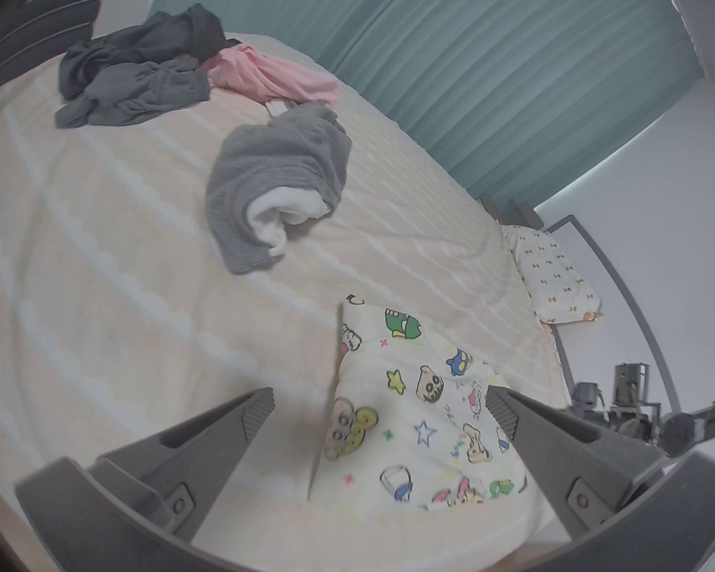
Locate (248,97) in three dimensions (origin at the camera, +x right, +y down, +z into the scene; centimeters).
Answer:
(-22.4, -36.5, 34.2)

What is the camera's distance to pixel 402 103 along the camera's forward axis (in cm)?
108.4

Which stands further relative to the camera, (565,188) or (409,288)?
(565,188)

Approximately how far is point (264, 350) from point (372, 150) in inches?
22.86

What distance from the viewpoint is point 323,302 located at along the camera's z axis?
24.4 cm

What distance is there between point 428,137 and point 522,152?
65.1 centimetres

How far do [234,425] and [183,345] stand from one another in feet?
0.380

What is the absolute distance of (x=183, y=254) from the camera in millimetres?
176

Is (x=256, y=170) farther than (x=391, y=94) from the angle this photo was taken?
No

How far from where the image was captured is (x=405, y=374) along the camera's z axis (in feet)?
0.624

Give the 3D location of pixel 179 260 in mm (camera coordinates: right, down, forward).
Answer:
(-157, -21, 172)

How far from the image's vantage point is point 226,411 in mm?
70

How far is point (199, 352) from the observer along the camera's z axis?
0.152 metres

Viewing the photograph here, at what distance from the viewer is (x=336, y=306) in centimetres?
25.0

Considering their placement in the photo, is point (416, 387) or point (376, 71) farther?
point (376, 71)

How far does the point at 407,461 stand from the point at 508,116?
167.8 cm

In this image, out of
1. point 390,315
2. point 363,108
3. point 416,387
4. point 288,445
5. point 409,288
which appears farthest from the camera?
point 363,108

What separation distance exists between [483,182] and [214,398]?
1.767 meters

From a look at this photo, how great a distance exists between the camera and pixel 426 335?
0.811 feet

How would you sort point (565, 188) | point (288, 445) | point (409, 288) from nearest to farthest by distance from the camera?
point (288, 445)
point (409, 288)
point (565, 188)

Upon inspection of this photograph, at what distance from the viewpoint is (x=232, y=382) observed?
15.6 centimetres

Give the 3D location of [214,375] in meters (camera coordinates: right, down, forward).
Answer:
(-0.109, 0.067, 0.151)

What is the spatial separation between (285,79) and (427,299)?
47.5 cm
